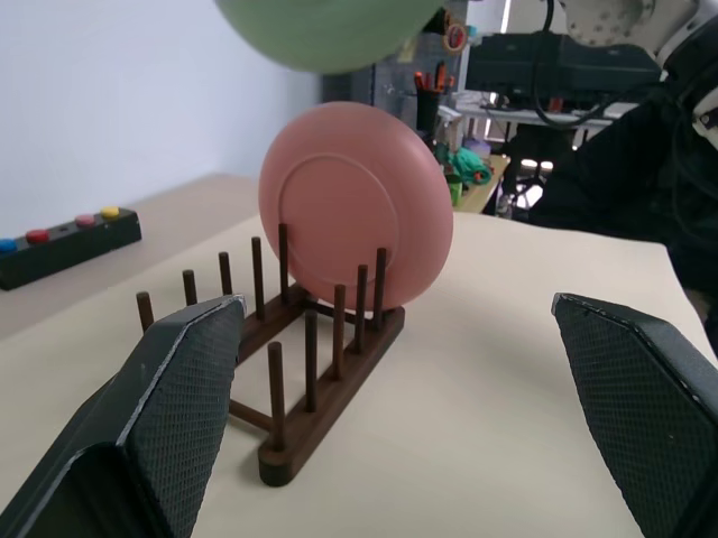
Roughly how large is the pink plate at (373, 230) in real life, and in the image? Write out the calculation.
True size ≈ 15.5 cm
Edges: (293, 122), (421, 293)
Size in the image = √((421 − 293)² + (293 − 122)²) = 214 px
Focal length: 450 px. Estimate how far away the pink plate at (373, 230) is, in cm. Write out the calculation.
Depth = focal length × true size ÷ size in the image = 450 × 15.5 ÷ 214 = 32.6 cm
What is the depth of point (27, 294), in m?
0.437
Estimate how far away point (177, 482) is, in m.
0.068
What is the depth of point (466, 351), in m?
0.361
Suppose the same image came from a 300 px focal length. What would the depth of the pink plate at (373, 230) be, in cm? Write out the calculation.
Depth = focal length × true size ÷ size in the image = 300 × 15.5 ÷ 214 = 21.7 cm
